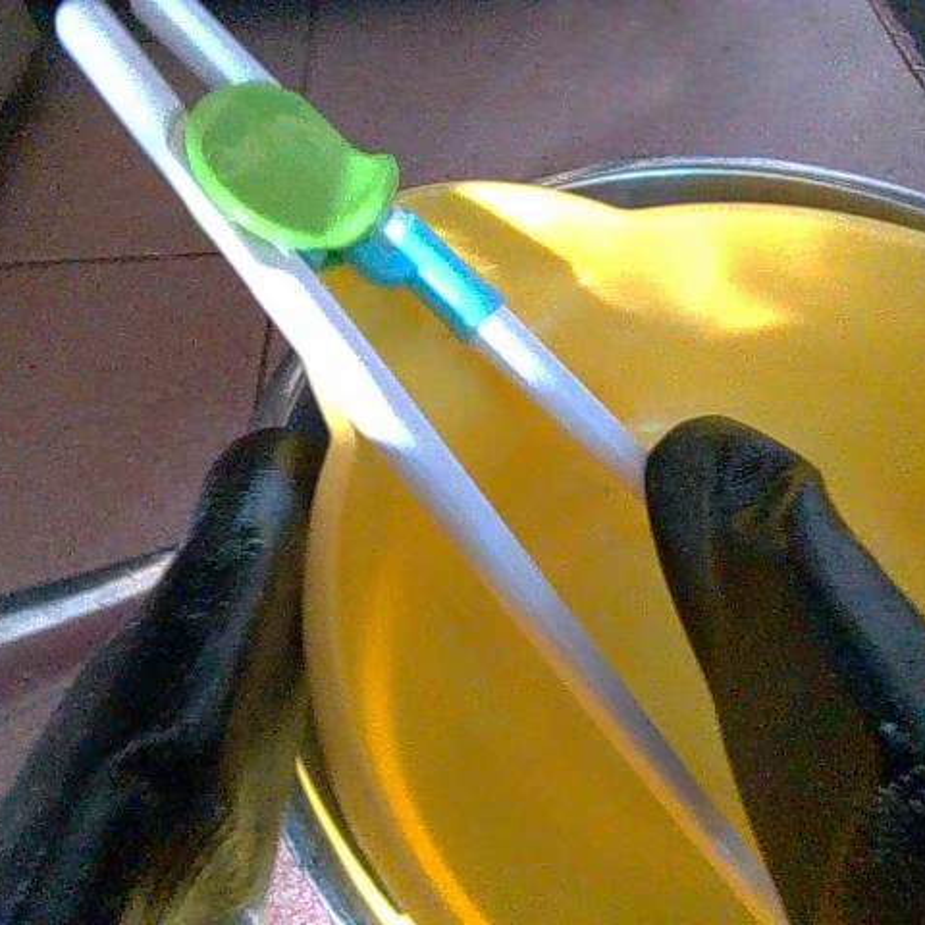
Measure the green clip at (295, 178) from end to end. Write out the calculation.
Real size ≈ 3.0 cm
Endpoints: (191, 110), (375, 230)
Size in the image = sqrt((375 - 191)^2 + (230 - 110)^2) = 220 px
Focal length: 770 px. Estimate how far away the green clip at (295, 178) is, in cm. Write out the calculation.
Distance = focal length * real size / size in the image = 770 * 3.0 / 220 = 10.5 cm
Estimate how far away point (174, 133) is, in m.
0.109
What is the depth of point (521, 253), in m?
0.131
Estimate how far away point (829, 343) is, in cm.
13.5
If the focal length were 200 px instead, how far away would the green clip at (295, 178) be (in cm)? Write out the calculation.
Distance = focal length * real size / size in the image = 200 * 3.0 / 220 = 2.7 cm
